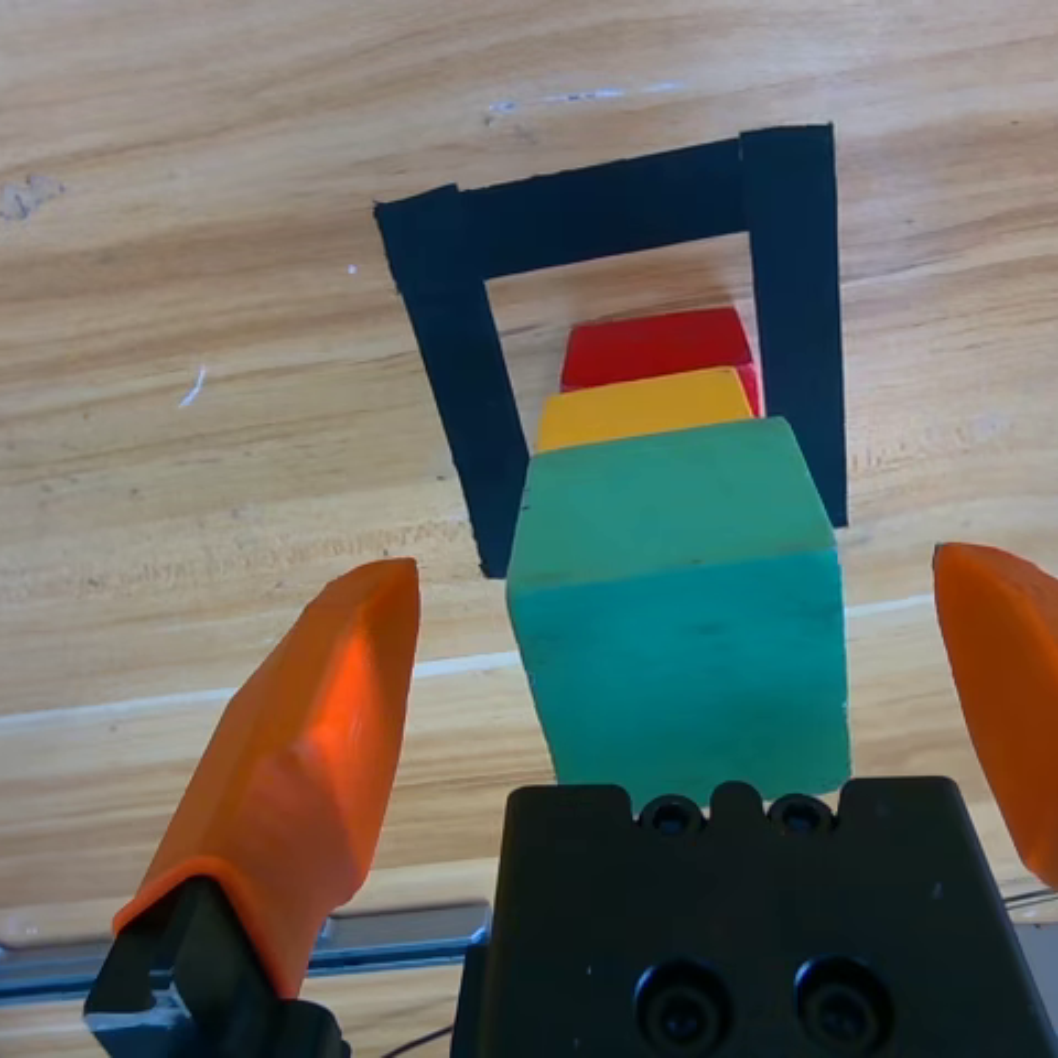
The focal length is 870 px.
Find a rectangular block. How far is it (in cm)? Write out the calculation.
Location: (673, 571)
Endpoints: (516, 634), (841, 599)
Size in pixels = sqrt((841 - 516)**2 + (634 - 599)**2) = 327 px
Real size ~ 4.1 cm
Distance = focal length * real size / size in pixels = 870 * 4.1 / 327 = 10.9 cm
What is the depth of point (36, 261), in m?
0.20
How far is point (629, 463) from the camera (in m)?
0.12
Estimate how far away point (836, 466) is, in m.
0.23
